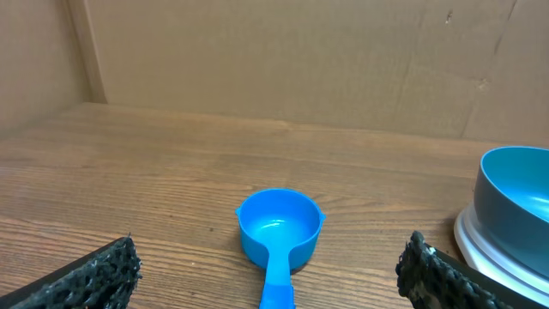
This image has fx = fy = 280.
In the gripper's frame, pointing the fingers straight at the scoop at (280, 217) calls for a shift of 0.3 inches right and 5.6 inches down.
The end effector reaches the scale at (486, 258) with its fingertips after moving 8.4 inches right, 5.7 inches down and 5.3 inches forward.
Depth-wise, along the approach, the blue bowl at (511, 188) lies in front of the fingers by 8.3 inches.
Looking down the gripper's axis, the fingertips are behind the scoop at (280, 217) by 7.8 inches.
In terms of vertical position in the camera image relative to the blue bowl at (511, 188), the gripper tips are further down.
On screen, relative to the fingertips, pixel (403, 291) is lower.
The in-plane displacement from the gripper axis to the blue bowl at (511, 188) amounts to 11.2 inches right and 4.3 inches down.
